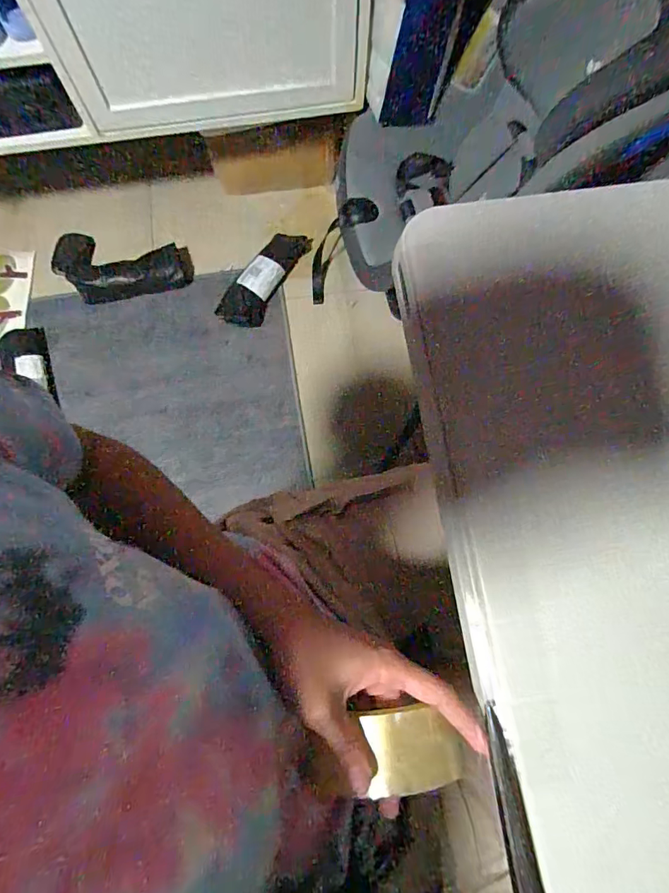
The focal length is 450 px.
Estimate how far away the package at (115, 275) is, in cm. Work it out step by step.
Edges: (50, 265), (193, 280)
Actual size ~ 36.8 cm
Size in pixels = sqrt((193 - 50)**2 + (280 - 265)**2) = 144 px
Depth = focal length * actual size / size in pixels = 450 * 36.8 / 144 = 115.0 cm
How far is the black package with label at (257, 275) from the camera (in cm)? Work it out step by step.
Edges: (291, 235), (232, 325)
Actual size ~ 27.9 cm
Size in pixels = sqrt((291 - 232)**2 + (325 - 235)**2) = 108 px
Depth = focal length * actual size / size in pixels = 450 * 27.9 / 108 = 116.2 cm
